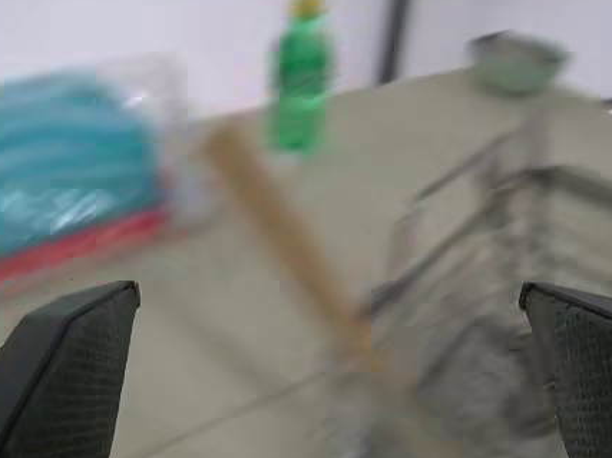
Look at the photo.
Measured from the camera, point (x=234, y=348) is 0.372 m away.
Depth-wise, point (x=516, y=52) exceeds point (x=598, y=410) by 0.734 m.
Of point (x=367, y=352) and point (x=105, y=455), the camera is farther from point (x=367, y=352).
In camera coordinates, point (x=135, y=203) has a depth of 0.449 m.
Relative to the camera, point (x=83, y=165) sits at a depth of 0.432 m.
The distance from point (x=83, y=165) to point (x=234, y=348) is 0.188 m.
